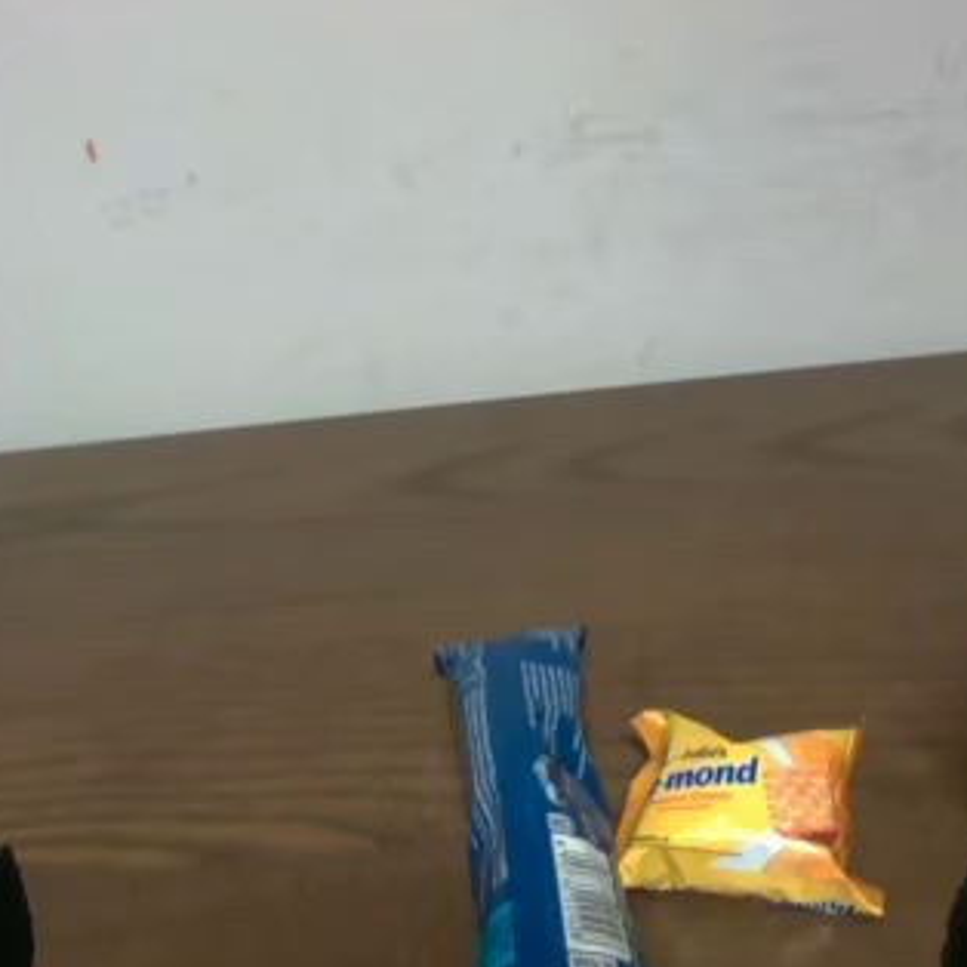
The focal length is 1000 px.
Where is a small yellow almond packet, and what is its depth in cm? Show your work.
Location: (734, 811)
Opposite edges: (629, 802), (847, 820)
Apparent size = √((847 - 629)² + (820 - 802)²) = 219 px
Physical size ≈ 6.1 cm
Depth = focal length × physical size / apparent size = 1000 × 6.1 / 219 = 27.9 cm
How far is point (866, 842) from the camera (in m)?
0.299
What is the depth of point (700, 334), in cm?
59.9
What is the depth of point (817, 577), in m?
0.416
